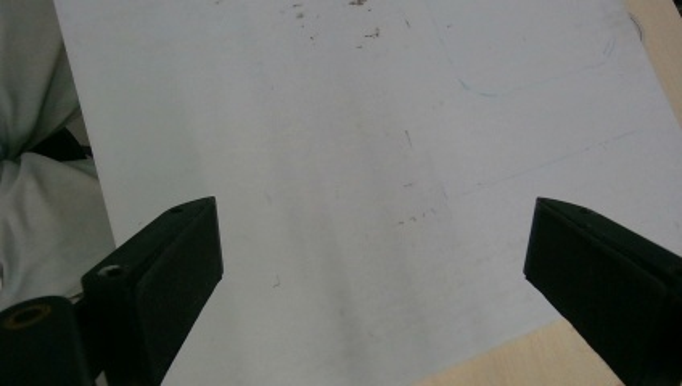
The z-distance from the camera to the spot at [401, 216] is 0.28 metres.
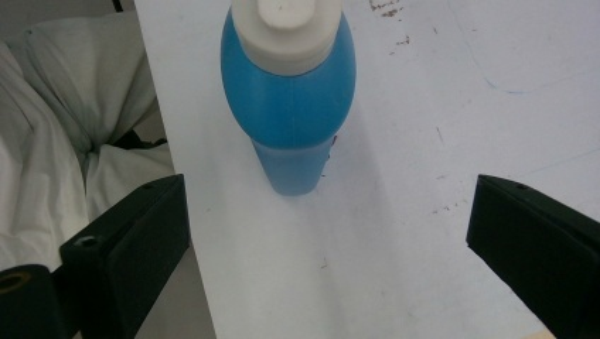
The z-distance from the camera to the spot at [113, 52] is 0.44 metres.
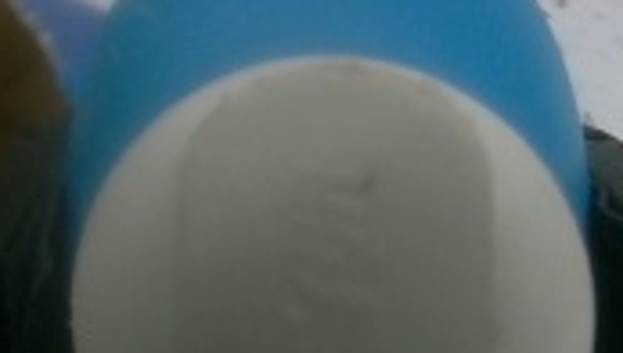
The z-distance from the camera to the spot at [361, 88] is 0.07 metres.
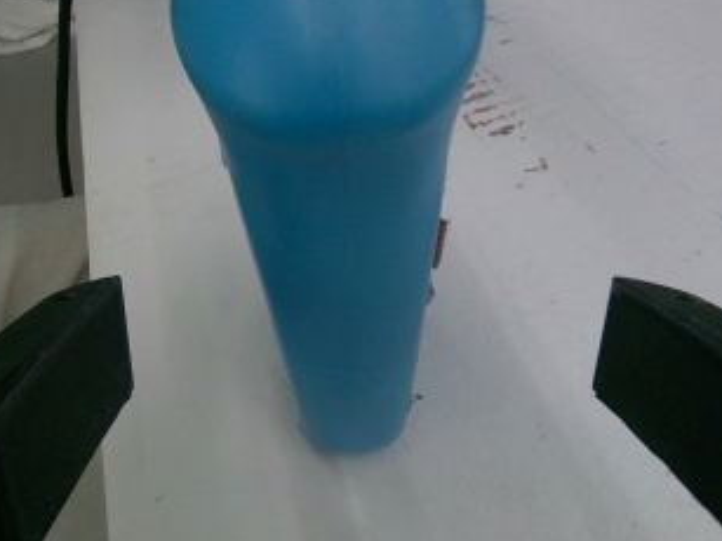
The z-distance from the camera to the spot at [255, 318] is 0.23 metres.
